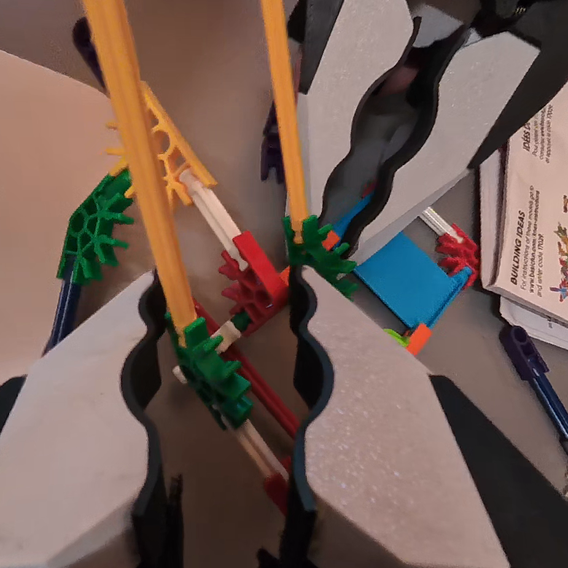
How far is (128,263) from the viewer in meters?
0.187

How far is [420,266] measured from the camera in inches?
8.99

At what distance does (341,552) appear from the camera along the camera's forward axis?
0.066 meters

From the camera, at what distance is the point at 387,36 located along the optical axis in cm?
17.3

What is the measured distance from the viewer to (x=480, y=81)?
0.179 metres

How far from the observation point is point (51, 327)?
0.536 feet

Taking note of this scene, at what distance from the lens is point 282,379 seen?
190 millimetres

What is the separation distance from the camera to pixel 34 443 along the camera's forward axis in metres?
0.073
